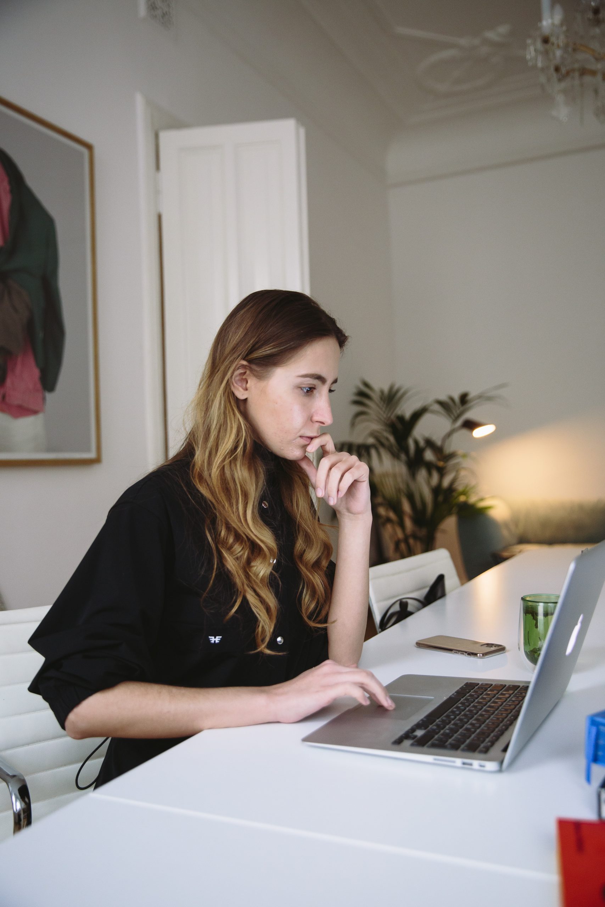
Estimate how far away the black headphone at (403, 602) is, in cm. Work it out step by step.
Opposite edges: (379, 622), (444, 583)
Actual span parallel to the image plane ≈ 20.1 cm
Span in the image = √((444 - 379)² + (622 - 583)²) = 76 px
Focal length ≈ 710 px
Depth = focal length · actual span / span in the image = 710 · 20.1 / 76 = 187.8 cm
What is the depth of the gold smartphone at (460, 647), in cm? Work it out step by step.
Opposite edges: (419, 640), (500, 652)
Actual span parallel to the image plane ≈ 15.9 cm
Span in the image = √((500 - 419)² + (652 - 640)²) = 82 px
Depth = focal length · actual span / span in the image = 710 · 15.9 / 82 = 137.7 cm
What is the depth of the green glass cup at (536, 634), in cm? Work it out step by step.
Opposite edges: (557, 594), (533, 666)
Actual span parallel to the image plane ≈ 12.9 cm
Span in the image = √((557 - 533)² + (666 - 594)²) = 76 px
Depth = focal length · actual span / span in the image = 710 · 12.9 / 76 = 120.5 cm
